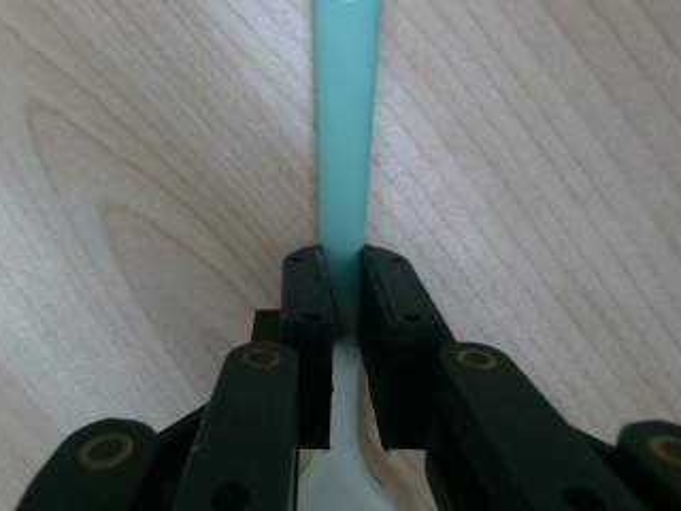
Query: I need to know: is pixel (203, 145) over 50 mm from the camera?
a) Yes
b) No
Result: a
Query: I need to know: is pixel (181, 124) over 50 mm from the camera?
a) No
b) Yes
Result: b
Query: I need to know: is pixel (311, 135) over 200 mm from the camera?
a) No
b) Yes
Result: a
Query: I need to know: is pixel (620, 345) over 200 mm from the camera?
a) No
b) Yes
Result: a
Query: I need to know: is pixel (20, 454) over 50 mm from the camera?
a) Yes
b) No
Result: a
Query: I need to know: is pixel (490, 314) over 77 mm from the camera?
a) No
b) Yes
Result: b
